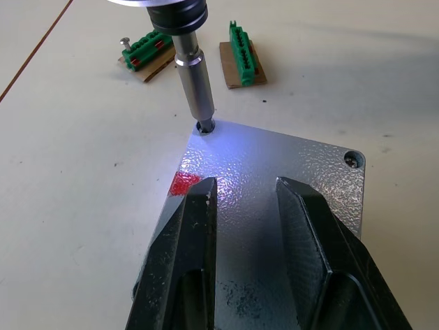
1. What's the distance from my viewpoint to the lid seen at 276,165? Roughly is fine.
0.11m.
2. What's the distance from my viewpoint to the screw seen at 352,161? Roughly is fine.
0.11m.
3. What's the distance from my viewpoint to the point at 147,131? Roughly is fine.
0.18m.
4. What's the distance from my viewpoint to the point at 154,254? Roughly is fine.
0.07m.
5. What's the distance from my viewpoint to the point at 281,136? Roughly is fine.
0.11m.
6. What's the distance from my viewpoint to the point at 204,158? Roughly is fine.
0.11m.
